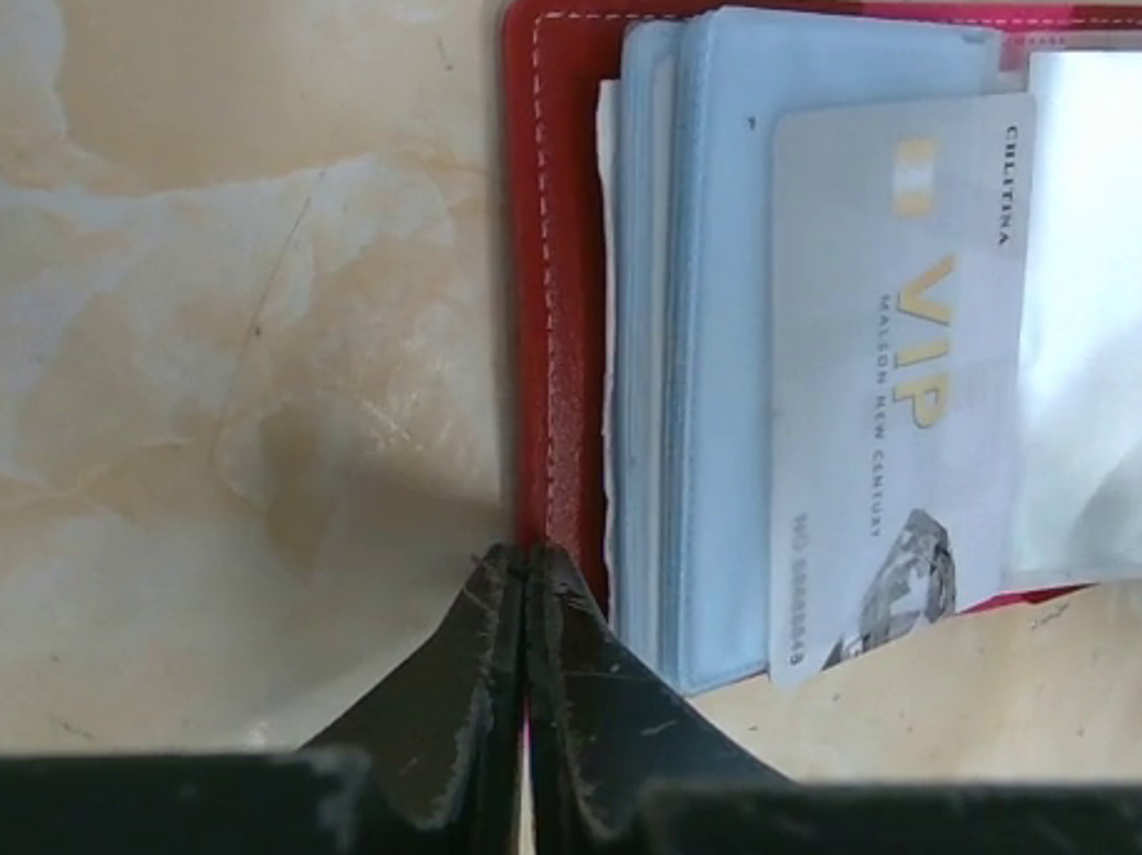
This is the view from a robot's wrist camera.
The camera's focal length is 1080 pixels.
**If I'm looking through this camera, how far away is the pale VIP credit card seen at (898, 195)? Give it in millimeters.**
152 millimeters from the camera.

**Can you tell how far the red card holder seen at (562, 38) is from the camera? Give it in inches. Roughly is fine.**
The depth is 5 inches.

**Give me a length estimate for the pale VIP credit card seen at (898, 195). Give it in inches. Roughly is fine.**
Approximately 3 inches.

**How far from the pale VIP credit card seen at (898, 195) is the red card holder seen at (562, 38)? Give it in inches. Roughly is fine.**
It comes to 2 inches.

